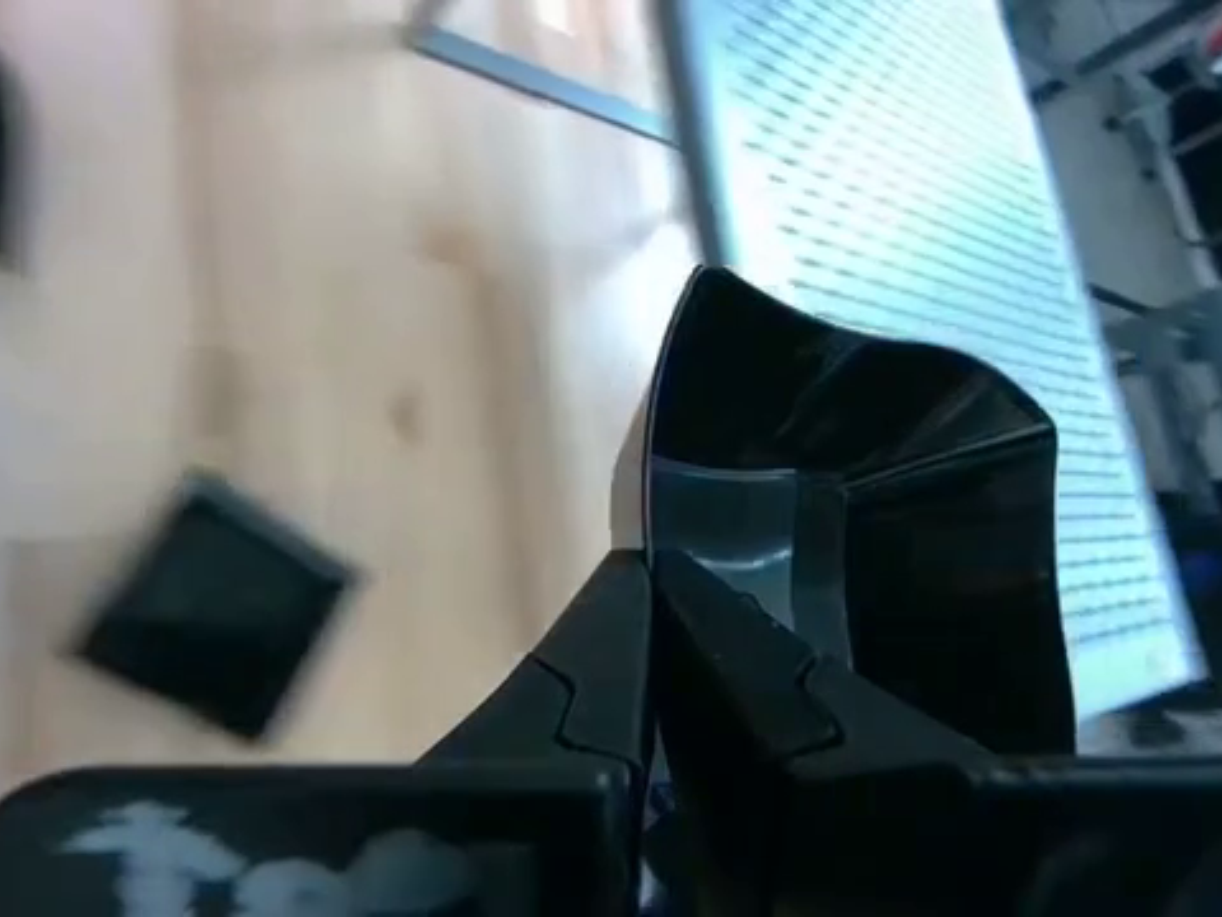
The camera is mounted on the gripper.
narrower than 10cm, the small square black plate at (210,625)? Yep
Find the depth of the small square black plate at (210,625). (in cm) 24.4cm
